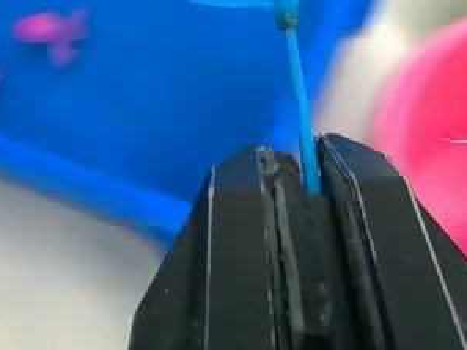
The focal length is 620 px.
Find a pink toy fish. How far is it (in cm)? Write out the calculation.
Pixel: (44, 29)
Edges: (21, 40), (87, 37)
Span in pixels = sqrt((87 - 21)^2 + (40 - 37)^2) = 66 px
Actual span ≈ 3.3 cm
Depth = focal length * actual span / span in pixels = 620 * 3.3 / 66 = 31.0 cm
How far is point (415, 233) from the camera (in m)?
0.066
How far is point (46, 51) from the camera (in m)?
0.308
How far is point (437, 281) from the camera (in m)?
0.062
